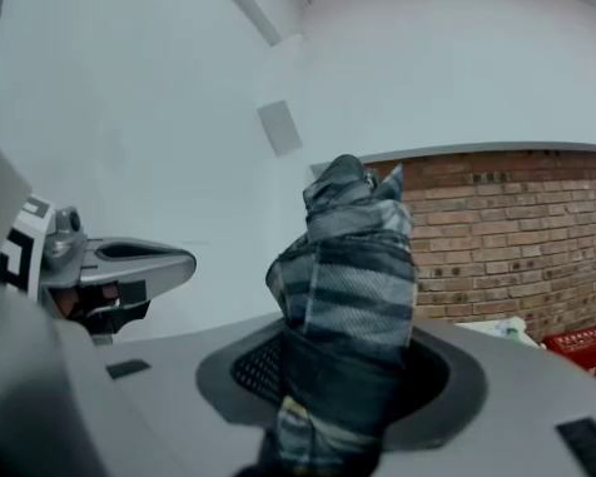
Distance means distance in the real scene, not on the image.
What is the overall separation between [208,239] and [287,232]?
0.331 metres

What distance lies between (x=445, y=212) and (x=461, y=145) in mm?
294

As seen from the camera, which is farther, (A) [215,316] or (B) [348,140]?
(B) [348,140]

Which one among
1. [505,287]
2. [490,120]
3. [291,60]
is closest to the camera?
[490,120]

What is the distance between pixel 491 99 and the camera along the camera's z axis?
402 millimetres

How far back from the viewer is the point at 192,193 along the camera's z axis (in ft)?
1.749

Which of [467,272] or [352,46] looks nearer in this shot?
[467,272]

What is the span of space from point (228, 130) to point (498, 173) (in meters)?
1.153

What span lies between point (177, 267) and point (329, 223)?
15.5 centimetres

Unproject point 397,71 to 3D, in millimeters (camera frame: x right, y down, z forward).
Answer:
(435, -785, 606)

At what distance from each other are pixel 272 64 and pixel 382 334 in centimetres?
114.1

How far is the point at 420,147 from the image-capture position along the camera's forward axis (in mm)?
586

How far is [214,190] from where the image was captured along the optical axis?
1.966 ft

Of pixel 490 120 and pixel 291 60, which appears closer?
pixel 490 120

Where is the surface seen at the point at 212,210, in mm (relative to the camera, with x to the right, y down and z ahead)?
(-277, -83, 596)

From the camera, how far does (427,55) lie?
52.3cm

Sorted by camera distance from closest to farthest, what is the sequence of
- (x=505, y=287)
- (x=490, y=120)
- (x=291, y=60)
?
(x=490, y=120) < (x=505, y=287) < (x=291, y=60)

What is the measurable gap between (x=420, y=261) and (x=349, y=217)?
0.825m

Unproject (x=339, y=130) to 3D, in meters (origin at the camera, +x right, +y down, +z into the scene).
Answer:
(0.175, -0.485, 0.752)

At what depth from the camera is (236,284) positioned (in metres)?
0.668

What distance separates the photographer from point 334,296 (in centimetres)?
7.3

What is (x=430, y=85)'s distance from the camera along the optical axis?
0.537 metres

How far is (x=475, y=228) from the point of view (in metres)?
0.588
